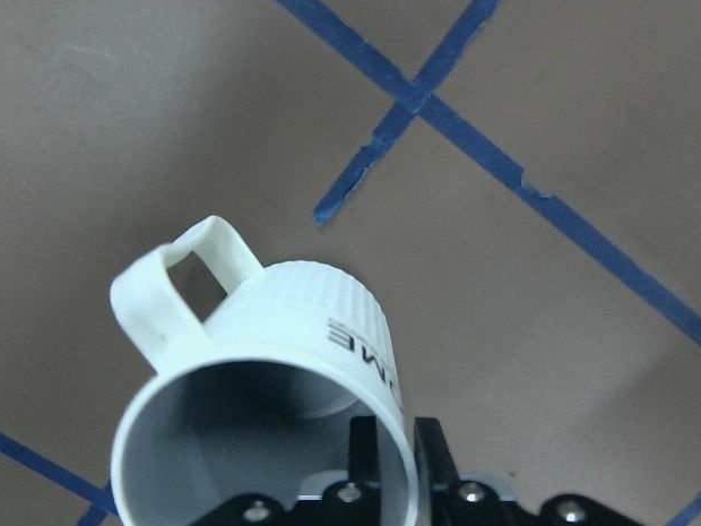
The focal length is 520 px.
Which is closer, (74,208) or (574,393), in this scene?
(74,208)

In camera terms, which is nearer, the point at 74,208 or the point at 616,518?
the point at 616,518

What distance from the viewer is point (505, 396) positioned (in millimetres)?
248

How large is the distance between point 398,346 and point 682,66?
163 mm

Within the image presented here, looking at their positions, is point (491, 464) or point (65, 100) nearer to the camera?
point (65, 100)

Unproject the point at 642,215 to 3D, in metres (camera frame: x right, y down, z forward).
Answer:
(0.126, -0.020, 0.223)

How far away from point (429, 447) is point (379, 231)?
3.97 inches

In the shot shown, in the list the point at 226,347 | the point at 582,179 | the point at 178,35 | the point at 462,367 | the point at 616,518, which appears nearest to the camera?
the point at 616,518

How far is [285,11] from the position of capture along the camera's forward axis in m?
0.20

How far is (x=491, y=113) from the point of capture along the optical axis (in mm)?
209

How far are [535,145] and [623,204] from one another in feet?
0.16

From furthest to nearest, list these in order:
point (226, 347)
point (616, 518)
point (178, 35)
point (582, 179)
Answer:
point (582, 179) → point (178, 35) → point (226, 347) → point (616, 518)

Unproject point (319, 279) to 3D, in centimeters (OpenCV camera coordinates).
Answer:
(-1.2, 0.7, 20.6)

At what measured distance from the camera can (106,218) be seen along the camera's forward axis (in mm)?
217

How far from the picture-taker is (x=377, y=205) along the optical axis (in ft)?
0.72

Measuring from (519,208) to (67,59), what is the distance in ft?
0.62

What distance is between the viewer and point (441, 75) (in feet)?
0.67

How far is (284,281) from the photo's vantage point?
0.20 m

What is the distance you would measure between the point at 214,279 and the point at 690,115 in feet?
0.69

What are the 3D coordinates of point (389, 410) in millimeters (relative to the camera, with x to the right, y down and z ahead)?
(11, 40, 142)

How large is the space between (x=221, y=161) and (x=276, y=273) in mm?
50

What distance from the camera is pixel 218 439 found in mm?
200

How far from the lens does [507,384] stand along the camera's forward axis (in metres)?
0.25
